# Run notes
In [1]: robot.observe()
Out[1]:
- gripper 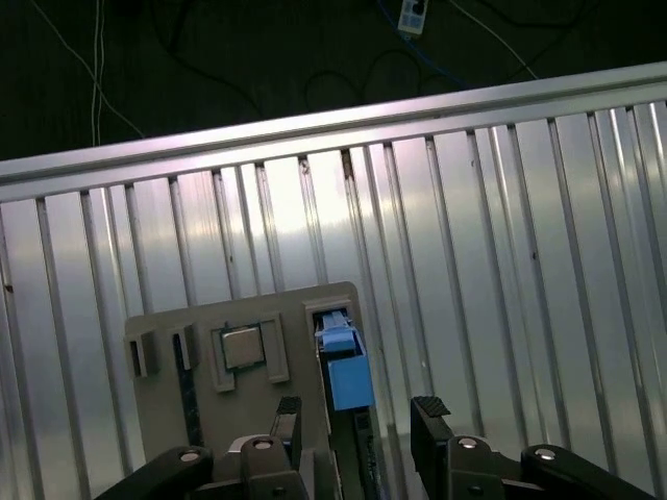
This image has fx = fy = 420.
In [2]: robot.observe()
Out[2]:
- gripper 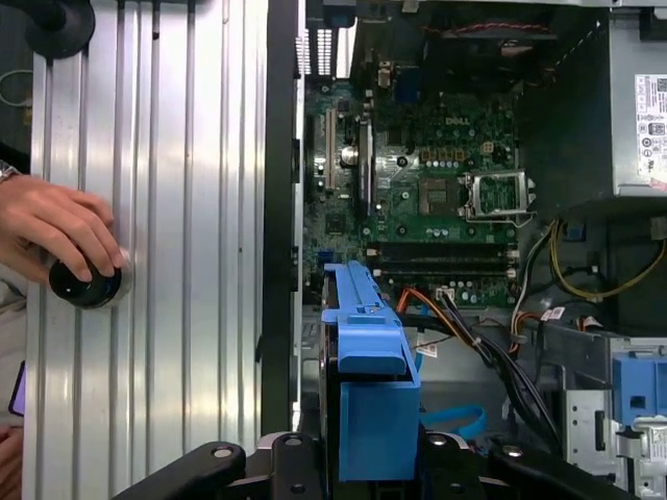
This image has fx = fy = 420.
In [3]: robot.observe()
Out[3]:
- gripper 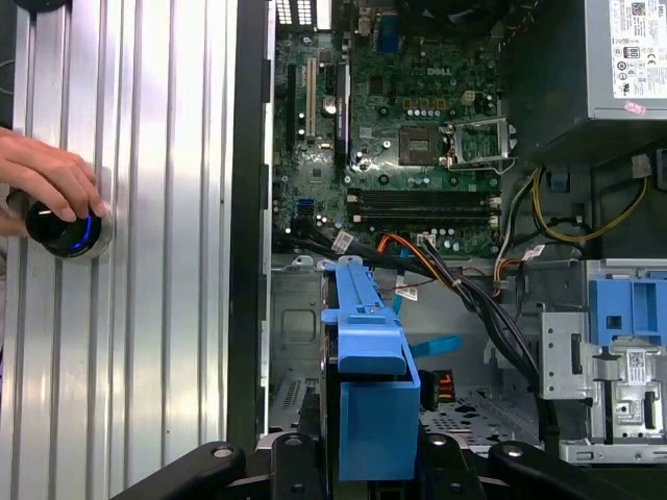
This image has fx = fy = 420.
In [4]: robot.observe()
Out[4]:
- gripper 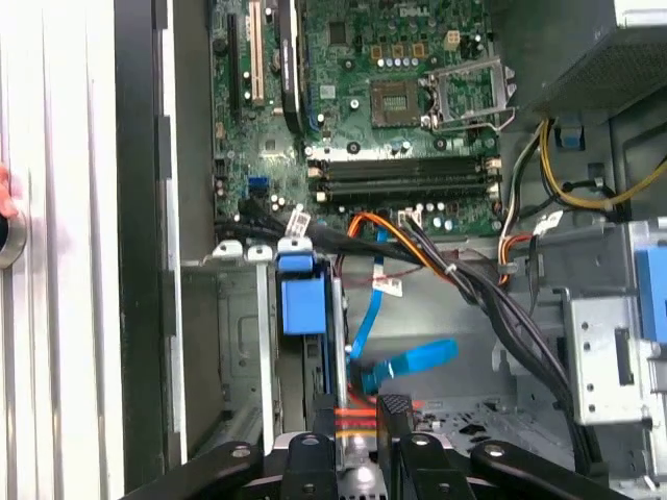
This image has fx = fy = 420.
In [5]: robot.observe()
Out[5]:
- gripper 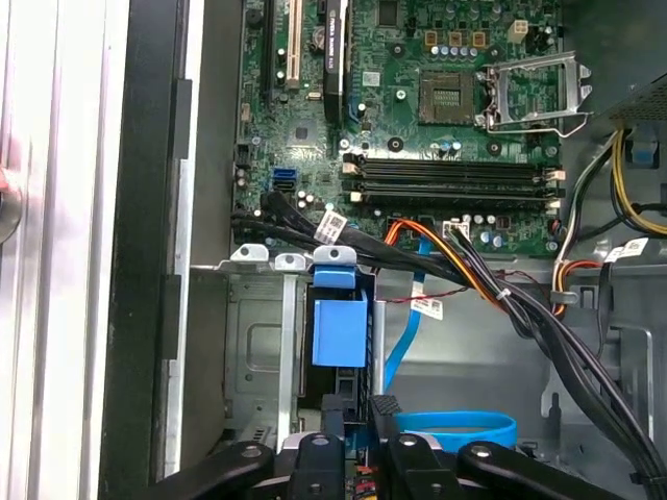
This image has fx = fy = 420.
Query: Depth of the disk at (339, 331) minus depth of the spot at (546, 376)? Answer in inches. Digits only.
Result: -6.0
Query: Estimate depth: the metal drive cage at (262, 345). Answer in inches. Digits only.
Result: 12.5
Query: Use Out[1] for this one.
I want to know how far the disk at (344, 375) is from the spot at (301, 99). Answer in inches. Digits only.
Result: 44.4
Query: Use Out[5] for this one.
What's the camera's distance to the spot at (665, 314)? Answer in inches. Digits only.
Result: 8.1
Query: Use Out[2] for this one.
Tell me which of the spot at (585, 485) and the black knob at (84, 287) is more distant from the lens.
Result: black knob at (84, 287)
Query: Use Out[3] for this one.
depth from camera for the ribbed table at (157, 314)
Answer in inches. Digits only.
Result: 17.8
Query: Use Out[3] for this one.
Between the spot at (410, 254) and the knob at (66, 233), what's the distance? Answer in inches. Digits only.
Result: 13.4
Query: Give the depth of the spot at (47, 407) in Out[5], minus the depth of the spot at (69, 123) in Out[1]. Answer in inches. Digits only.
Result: -34.2
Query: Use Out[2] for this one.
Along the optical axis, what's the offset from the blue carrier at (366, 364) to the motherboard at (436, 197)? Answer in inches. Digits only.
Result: 13.5
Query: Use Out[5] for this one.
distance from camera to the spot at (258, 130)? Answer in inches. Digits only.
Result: 12.3
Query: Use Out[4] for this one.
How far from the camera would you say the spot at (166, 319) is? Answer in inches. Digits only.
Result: 7.7
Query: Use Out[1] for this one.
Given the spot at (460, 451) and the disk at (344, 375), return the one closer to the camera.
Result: spot at (460, 451)
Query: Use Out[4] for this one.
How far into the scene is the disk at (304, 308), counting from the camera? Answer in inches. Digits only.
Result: 8.1
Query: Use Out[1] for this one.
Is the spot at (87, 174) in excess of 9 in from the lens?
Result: Yes
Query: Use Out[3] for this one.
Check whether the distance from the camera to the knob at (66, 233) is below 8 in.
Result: No
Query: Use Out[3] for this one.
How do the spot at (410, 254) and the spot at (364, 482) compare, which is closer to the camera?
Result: spot at (364, 482)
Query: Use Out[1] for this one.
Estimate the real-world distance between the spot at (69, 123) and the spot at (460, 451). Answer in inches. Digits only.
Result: 55.6
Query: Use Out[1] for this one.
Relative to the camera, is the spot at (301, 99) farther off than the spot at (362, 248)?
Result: Yes
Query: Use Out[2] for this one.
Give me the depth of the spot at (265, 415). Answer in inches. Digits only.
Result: 11.0
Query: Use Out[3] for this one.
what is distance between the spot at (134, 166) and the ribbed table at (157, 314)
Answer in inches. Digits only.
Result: 6.6
